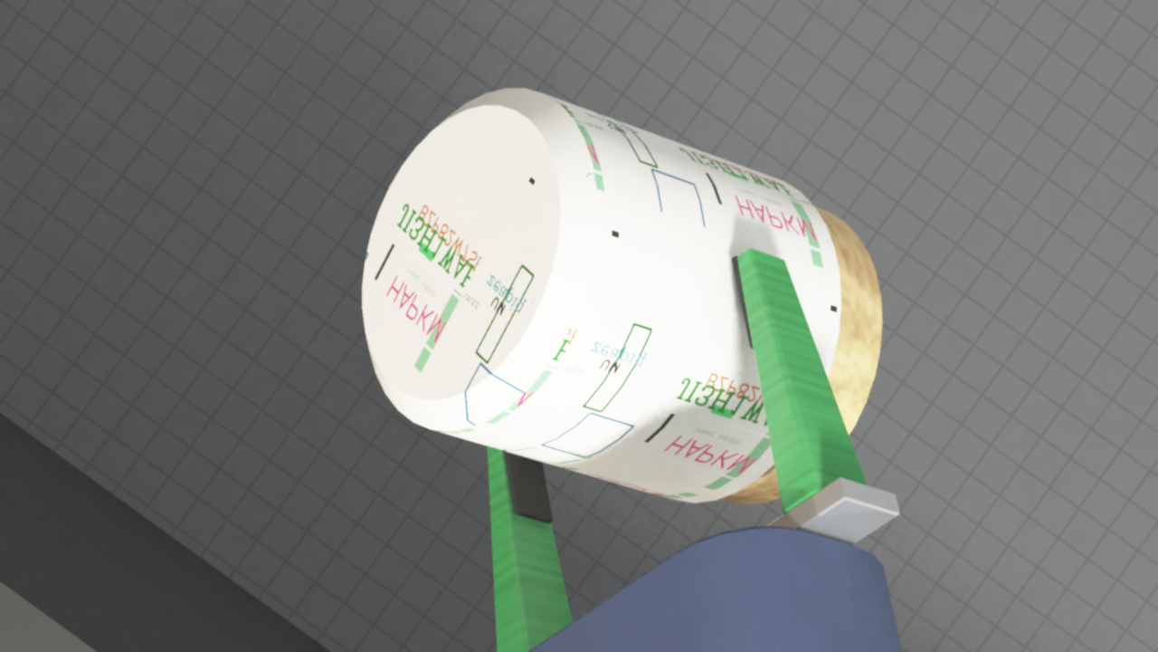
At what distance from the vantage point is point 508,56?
197.1 cm

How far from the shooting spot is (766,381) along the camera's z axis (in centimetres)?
99.0

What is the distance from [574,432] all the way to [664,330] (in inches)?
1.31

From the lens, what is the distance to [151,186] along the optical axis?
6.451 feet

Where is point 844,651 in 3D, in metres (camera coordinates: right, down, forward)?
(0.059, 0.073, 0.954)

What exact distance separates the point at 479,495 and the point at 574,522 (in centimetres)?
4.5

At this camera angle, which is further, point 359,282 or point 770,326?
point 359,282

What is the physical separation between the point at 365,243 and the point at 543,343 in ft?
3.221

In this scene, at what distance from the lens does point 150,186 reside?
77.41 inches

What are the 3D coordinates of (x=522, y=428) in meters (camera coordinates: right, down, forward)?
(-0.013, 0.024, 1.006)

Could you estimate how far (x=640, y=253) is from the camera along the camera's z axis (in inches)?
39.21

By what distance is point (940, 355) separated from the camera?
77.22 inches

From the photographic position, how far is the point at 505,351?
3.255ft

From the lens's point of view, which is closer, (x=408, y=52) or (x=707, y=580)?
(x=707, y=580)

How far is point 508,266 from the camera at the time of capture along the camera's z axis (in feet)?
3.277

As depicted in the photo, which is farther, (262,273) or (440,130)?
(262,273)

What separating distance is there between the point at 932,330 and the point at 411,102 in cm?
26.2
